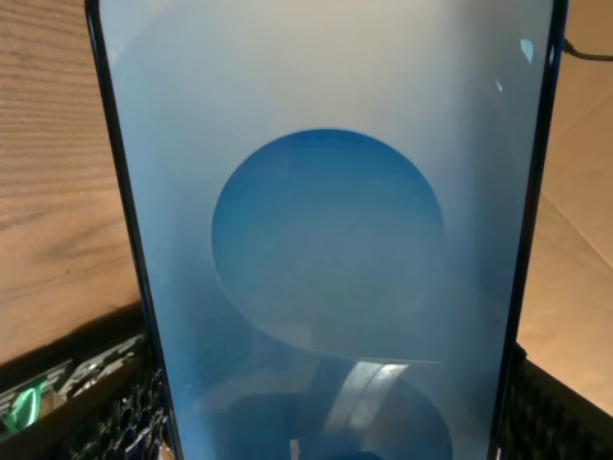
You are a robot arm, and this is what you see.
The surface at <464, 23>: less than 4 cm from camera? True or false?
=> false
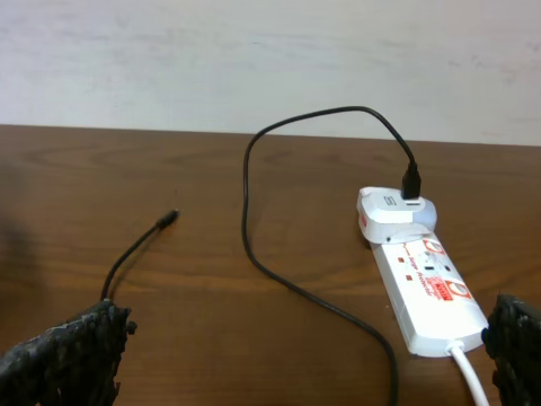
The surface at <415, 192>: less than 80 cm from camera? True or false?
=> true
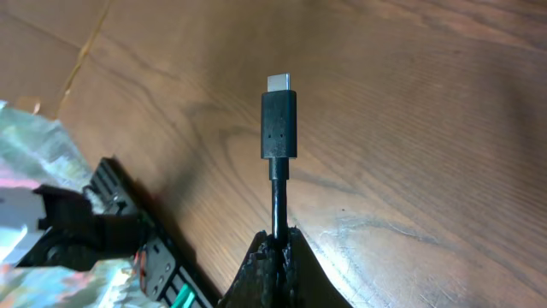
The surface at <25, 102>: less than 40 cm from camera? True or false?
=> false
